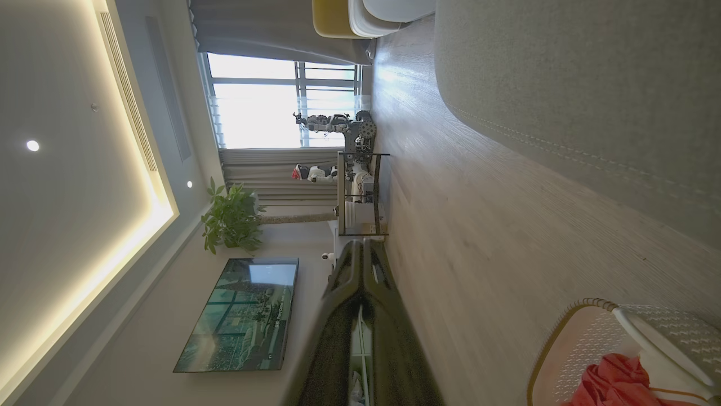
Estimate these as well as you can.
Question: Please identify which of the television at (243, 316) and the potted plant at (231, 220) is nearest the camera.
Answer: television

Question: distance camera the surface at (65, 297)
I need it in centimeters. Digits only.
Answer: 216.5

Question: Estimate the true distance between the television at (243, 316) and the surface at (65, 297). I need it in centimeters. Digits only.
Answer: 146.6

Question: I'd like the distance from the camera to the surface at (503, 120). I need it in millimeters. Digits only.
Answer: 297

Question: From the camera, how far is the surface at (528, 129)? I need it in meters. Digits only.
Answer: 0.263

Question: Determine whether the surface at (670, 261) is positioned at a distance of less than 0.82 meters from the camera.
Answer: Yes

